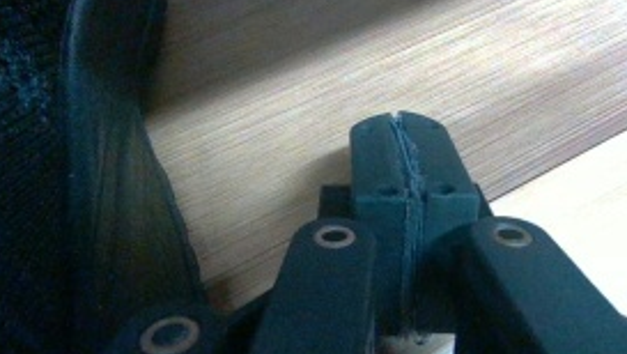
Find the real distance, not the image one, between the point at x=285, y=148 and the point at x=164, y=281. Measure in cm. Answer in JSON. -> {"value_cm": 4.6}
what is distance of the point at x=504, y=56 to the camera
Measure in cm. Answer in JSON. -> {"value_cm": 12.9}
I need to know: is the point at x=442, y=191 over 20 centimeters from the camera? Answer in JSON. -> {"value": false}
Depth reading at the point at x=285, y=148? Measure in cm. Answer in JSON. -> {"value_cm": 12.5}
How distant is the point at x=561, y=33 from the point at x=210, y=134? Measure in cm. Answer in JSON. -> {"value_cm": 9.9}
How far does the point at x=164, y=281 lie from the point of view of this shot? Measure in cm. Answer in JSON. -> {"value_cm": 9.3}
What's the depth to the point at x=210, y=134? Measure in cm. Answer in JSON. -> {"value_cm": 13.0}
